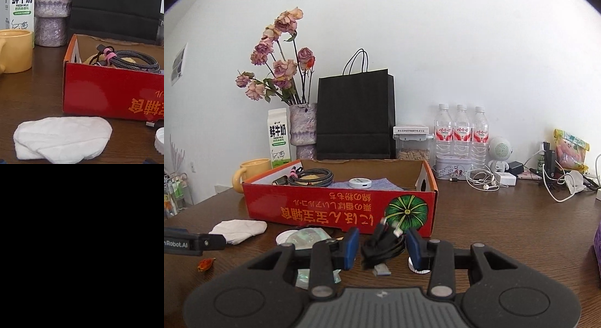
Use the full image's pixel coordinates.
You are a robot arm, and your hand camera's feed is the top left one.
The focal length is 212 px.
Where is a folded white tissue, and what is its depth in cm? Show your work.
Pixel: (62, 139)
Edges: (14, 143), (108, 141)
Apparent size = √((108 - 14)² + (143 - 141)²) = 94 px
Actual size ≈ 10.1 cm
Distance from the camera = focal length · actual size / apparent size = 212 · 10.1 / 94 = 22.8 cm
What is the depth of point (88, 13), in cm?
56.1
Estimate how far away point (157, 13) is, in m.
0.521
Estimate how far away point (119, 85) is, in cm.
25.3
